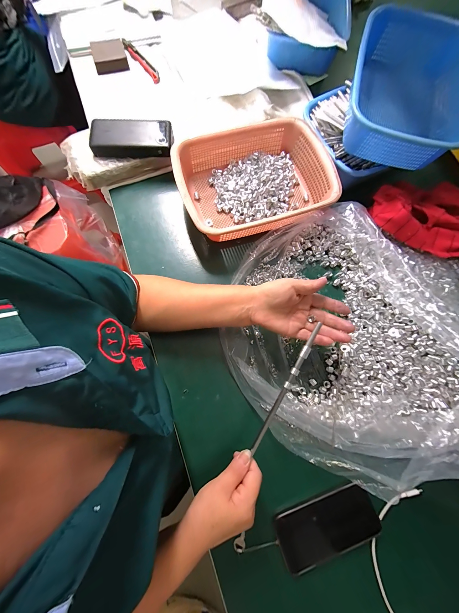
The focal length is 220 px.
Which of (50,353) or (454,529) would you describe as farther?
(454,529)

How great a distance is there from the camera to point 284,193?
0.475 metres

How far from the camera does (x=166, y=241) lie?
0.453 m

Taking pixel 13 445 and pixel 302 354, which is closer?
pixel 13 445

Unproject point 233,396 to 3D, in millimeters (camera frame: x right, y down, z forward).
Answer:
(7, 161, 396)

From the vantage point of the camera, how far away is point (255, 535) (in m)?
0.345

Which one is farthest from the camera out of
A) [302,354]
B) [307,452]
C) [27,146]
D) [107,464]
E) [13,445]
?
[27,146]

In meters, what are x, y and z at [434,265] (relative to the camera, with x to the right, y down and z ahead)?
(0.388, -0.078, 0.420)

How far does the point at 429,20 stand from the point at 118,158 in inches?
24.25

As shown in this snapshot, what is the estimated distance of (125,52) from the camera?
1.754 feet

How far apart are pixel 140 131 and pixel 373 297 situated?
558mm

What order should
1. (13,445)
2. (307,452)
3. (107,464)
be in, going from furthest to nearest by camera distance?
(307,452) > (107,464) > (13,445)

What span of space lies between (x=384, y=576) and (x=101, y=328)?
1.992 ft

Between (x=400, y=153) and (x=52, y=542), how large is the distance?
0.642 meters

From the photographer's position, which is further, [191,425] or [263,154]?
[263,154]

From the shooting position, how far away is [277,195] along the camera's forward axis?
467 millimetres

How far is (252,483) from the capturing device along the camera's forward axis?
29.2cm

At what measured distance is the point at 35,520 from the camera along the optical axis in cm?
13.9

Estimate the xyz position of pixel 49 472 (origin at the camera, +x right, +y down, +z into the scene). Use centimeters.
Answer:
(-12.3, 11.3, 15.2)

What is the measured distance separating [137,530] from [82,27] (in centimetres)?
99.9

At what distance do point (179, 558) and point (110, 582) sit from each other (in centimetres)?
11.3

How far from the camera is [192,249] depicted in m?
0.449

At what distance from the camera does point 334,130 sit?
44.1 centimetres
